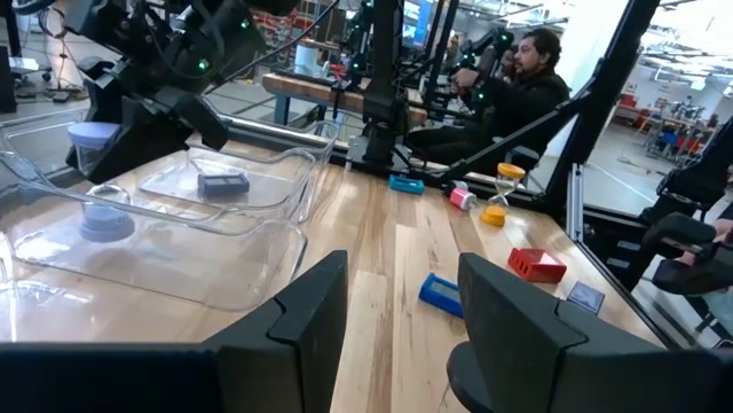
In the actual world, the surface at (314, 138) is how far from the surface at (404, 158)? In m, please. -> About 0.180 m.
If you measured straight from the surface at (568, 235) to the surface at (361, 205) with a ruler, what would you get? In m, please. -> About 0.366 m.
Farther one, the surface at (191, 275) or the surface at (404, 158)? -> The surface at (404, 158).
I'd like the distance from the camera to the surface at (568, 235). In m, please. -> About 0.618 m.
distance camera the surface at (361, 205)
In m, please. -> About 0.504 m.
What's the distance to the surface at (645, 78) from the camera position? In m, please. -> About 3.452 m.
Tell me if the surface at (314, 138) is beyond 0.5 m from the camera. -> Yes.
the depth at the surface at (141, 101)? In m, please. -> About 0.306 m.
